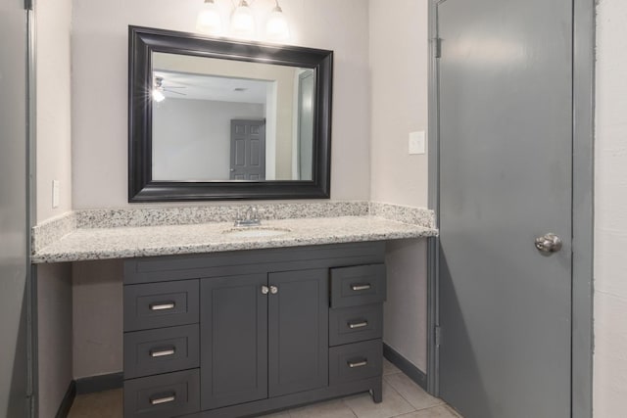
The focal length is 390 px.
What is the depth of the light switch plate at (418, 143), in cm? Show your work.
Opposite edges: (417, 131), (417, 154)
Physical size ≈ 12.0 cm
Apparent size = 154 − 131 = 23 px
Depth = focal length × physical size ÷ apparent size = 390 × 12.0 ÷ 23 = 203.5 cm
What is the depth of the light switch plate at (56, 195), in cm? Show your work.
Opposite edges: (56, 180), (56, 208)
Physical size ≈ 11.6 cm
Apparent size = 208 − 180 = 28 px
Depth = focal length × physical size ÷ apparent size = 390 × 11.6 ÷ 28 = 161.6 cm
